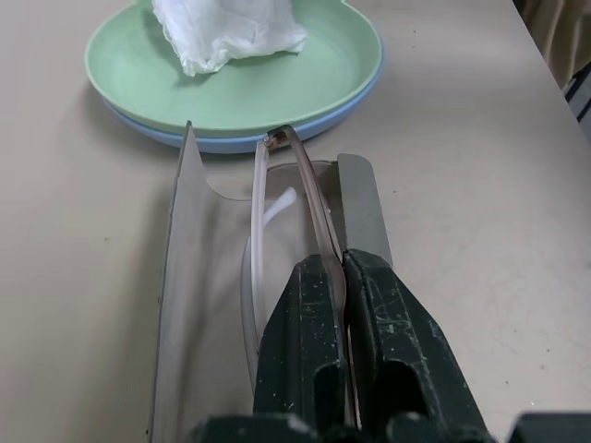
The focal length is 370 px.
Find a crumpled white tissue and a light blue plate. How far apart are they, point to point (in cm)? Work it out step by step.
Crumpled white tissue: at (226, 31), depth ~ 25.6 cm
Light blue plate: at (232, 140), depth ~ 18.6 cm
Offset across the image ~ 9.6 cm
Depth offset = 25.6 - 18.6 = 7.0 cm
Total distance = sqrt(offset across the image**2 + depth offset**2) = sqrt(9.6**2 + 7.0**2) = 11.9 cm
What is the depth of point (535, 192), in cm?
18.9
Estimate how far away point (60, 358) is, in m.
0.142
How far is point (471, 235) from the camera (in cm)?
17.4
